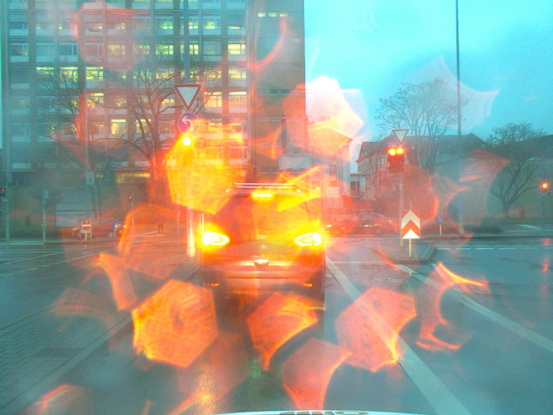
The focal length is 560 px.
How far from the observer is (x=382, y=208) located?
15.3m

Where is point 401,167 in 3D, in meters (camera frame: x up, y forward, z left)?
(1.05, 15.25, -3.43)

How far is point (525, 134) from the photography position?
4451cm

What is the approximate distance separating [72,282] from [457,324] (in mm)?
22923

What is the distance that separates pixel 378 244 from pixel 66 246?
21304 mm

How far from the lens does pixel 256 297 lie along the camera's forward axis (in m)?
7.50

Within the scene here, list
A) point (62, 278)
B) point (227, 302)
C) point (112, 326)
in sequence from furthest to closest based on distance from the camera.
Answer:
point (62, 278) > point (227, 302) > point (112, 326)

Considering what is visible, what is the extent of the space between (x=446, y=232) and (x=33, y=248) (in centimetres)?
2359

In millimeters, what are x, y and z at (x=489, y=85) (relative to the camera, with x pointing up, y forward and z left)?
(3614, 17190, -6664)

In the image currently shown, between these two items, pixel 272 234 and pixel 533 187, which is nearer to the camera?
pixel 272 234

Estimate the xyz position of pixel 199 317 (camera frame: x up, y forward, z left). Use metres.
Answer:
(-1.39, 7.46, 1.03)

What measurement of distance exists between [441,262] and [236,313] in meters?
9.00

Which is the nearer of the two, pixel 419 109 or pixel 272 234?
pixel 272 234

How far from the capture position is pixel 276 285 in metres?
7.51

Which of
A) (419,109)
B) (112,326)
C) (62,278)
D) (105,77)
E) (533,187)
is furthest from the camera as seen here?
(533,187)

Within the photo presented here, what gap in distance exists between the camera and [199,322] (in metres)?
7.39

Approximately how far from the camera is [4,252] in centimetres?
5961

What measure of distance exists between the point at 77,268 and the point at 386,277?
21.4 meters

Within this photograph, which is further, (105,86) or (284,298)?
(105,86)

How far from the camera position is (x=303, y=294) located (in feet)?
24.8

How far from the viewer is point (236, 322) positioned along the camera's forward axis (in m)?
7.43

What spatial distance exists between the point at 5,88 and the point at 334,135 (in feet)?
246

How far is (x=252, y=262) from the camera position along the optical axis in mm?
7498
